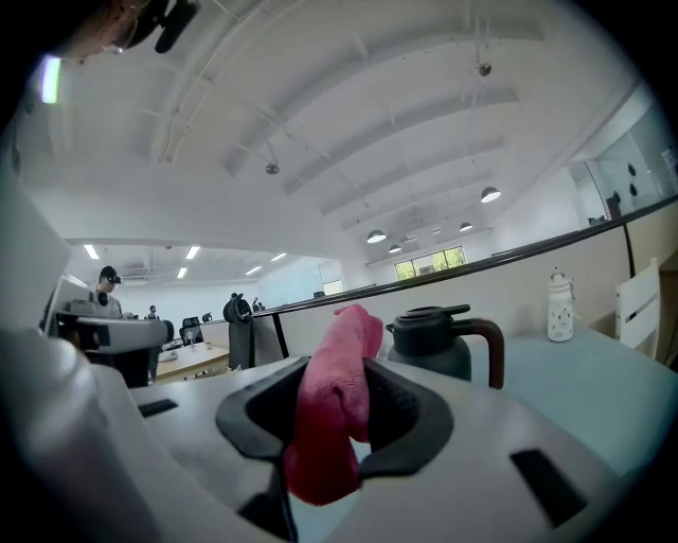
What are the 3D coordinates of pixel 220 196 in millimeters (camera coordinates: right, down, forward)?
(-2173, -1480, 2377)

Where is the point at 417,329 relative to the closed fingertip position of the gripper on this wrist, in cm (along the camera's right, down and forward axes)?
(11.4, 1.8, 9.0)

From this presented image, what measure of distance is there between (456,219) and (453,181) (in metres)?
1.603

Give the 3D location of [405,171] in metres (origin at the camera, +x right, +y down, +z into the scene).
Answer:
(1.654, -2.610, 3.359)

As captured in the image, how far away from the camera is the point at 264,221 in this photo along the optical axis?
3216mm

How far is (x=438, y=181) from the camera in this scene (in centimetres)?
364.7

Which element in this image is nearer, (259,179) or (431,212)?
(259,179)

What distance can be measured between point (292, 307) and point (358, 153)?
338.7 cm

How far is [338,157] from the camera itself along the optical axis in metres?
2.755

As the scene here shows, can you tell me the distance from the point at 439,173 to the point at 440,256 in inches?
116.18

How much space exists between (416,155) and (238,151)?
3650 mm

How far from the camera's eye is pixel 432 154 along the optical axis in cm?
288.3

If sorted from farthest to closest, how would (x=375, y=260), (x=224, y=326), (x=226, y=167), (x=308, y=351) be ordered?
(x=375, y=260)
(x=226, y=167)
(x=224, y=326)
(x=308, y=351)

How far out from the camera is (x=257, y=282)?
6247mm

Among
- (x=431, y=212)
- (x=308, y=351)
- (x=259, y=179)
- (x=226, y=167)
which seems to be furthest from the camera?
(x=431, y=212)

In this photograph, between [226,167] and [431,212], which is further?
[431,212]

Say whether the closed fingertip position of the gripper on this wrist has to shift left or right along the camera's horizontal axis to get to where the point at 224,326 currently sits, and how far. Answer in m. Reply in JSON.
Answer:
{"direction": "left", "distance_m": 0.984}

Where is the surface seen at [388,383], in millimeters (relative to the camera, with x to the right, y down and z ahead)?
(26, 55, 72)

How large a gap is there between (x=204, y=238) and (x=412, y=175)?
15.329 feet

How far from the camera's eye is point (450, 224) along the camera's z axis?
4883mm

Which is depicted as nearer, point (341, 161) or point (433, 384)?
point (433, 384)

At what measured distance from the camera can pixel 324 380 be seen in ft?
0.244

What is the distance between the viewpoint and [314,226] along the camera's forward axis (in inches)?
174.51

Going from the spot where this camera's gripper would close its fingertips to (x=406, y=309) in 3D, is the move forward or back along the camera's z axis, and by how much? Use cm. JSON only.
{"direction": "forward", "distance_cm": 41.9}

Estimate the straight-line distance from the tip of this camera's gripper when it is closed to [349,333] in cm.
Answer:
2.0

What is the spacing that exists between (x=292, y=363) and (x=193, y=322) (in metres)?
3.499

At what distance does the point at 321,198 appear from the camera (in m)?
4.014
